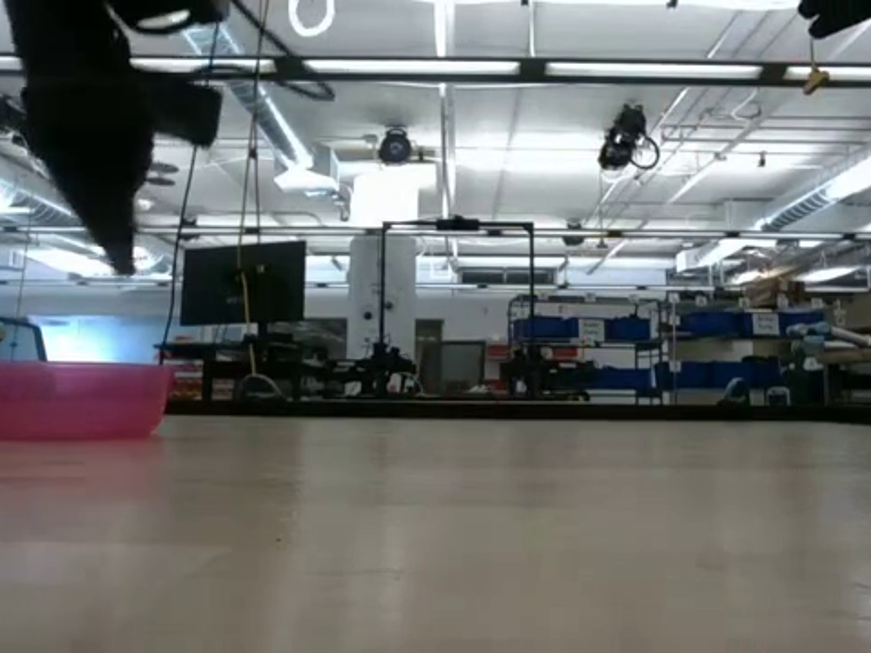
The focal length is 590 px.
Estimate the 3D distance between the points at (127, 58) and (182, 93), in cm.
3.5
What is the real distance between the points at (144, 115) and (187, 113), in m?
0.080
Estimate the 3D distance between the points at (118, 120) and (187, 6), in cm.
11.3
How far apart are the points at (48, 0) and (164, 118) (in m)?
0.086
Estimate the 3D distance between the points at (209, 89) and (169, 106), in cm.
2.9
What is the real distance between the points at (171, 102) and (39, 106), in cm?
10.2
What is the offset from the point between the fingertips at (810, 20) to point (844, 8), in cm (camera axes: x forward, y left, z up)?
0.0, -2.4, 0.9
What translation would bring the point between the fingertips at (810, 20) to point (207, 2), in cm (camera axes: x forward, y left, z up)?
-2.4, 40.0, -0.1
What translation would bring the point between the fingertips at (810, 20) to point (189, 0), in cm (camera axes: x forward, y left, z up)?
-3.1, 40.9, -0.3
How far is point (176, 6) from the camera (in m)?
0.376
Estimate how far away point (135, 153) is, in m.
0.365
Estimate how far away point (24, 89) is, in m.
0.300
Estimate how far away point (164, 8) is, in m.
0.376
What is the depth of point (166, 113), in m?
0.391
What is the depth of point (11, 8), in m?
0.359
